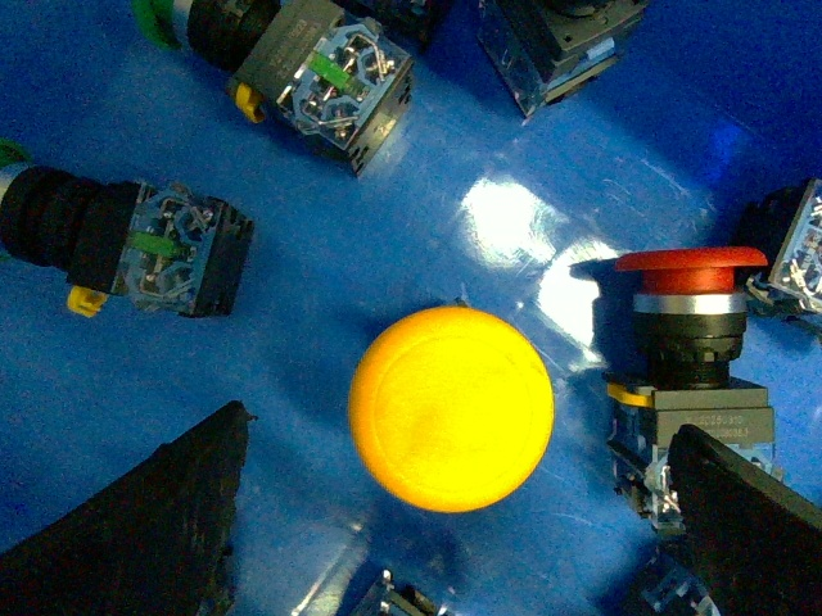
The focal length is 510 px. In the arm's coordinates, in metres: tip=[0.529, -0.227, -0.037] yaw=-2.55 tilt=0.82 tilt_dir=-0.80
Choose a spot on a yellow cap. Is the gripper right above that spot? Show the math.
Yellow cap: at (450, 406)
Going straight down, the gripper lands at: (455, 423)
Gap right in the image: about 0.000 m
Gap up in the image: about 0.002 m
Image right, in the arm's axes = (cos(yaw), sin(yaw)) = (cos(-2.55), sin(-2.55)) = (-0.830, -0.558)
Image up, in the arm's axes = (-sin(yaw), cos(yaw)) = (0.558, -0.830)
Move = gap right * image right + gap up * image up = 0.000 * (-0.830, -0.558) + 0.002 * (0.558, -0.830) = (0.001, -0.002) m
New position = tip + move = (0.529, -0.227) + (0.001, -0.002) = (0.530, -0.229) m
Distance to move = sqrt(0.001^2 + (-0.002)^2) = 0.002 m
Lined up (within 0.02 m)? 0.002 < 0.02, so yes
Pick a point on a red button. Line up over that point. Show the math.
Red button: at (690, 275)
Going straight down, the gripper lands at: (455, 423)
Gap right in the image: about 0.059 m
Gap up in the image: about 0.041 m
Image right, in the arm's axes = (cos(yaw), sin(yaw)) = (cos(-2.55), sin(-2.55)) = (-0.830, -0.558)
Image up, in the arm's axes = (-sin(yaw), cos(yaw)) = (0.558, -0.830)
Move = gap right * image right + gap up * image up = 0.059 * (-0.830, -0.558) + 0.041 * (0.558, -0.830) = (-0.026, -0.067) m
New position = tip + move = (0.529, -0.227) + (-0.026, -0.067) = (0.503, -0.294) m
Distance to move = sqrt((-0.026)^2 + (-0.067)^2) = 0.072 m
Lined up already (within 0.02 m)? 0.072 >= 0.02, so no
